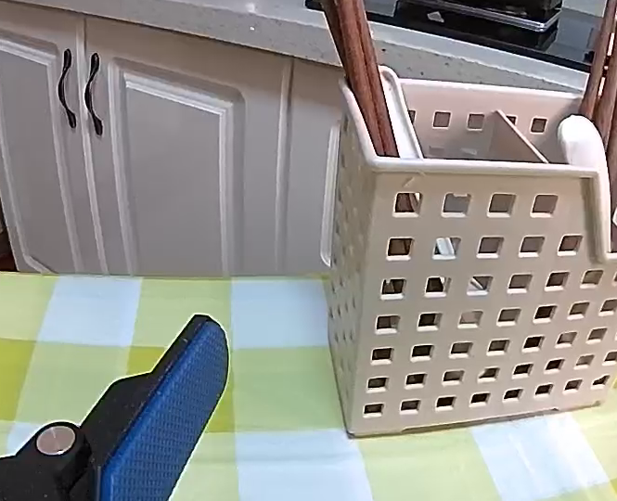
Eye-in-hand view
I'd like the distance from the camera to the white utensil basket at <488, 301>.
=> 21.5 cm
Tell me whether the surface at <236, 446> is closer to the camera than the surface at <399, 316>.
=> no
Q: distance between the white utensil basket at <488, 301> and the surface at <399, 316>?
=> 3.6 cm
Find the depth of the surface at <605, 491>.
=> 22.8 cm
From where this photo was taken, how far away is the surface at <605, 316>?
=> 23.0 cm
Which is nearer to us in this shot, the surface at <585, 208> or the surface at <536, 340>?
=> the surface at <585, 208>
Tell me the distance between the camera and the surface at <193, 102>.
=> 72.8 cm
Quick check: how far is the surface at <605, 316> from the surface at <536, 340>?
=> 3.4 cm
